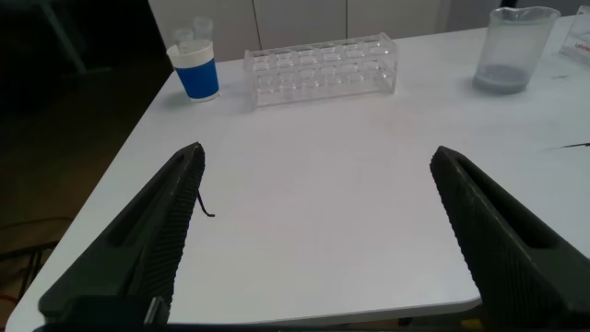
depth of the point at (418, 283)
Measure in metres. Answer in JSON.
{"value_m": 0.249}
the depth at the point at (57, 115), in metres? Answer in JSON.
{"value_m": 2.336}
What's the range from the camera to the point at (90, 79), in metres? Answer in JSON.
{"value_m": 2.833}
